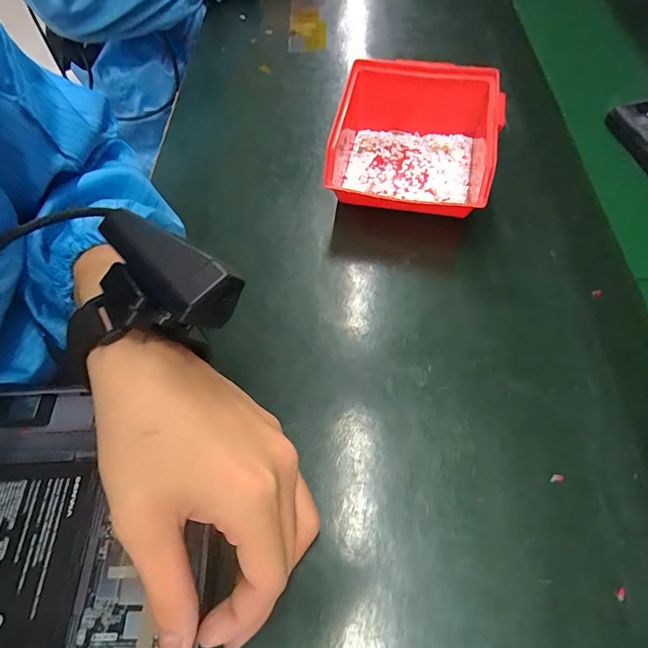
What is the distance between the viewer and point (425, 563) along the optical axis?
0.756 feet

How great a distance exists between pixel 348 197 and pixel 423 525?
0.230 m

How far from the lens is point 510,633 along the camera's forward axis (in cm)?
21.4

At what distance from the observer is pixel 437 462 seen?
257mm

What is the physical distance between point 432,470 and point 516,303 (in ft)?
0.464

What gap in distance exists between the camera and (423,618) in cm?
21.9

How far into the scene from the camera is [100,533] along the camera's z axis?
0.718 feet

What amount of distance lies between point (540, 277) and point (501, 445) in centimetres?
13.8

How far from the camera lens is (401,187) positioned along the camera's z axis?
0.369 meters

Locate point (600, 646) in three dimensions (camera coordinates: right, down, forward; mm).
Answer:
(136, 158, 208)

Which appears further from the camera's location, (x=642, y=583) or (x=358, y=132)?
(x=358, y=132)

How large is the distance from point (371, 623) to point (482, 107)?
40.2 centimetres

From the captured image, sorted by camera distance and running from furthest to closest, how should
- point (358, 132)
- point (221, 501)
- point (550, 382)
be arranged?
point (358, 132) → point (550, 382) → point (221, 501)

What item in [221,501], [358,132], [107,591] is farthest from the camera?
[358,132]

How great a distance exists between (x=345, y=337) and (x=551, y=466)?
0.151 m

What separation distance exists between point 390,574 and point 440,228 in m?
0.257

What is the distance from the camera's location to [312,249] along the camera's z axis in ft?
1.117

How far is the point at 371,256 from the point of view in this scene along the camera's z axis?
0.346m

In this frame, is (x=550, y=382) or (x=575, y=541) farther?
(x=550, y=382)

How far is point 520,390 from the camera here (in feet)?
0.906

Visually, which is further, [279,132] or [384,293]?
[279,132]

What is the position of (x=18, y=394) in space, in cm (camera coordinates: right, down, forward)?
(-18.7, 4.3, 25.9)

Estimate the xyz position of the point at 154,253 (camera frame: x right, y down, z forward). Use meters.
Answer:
(-0.077, -0.032, 0.194)
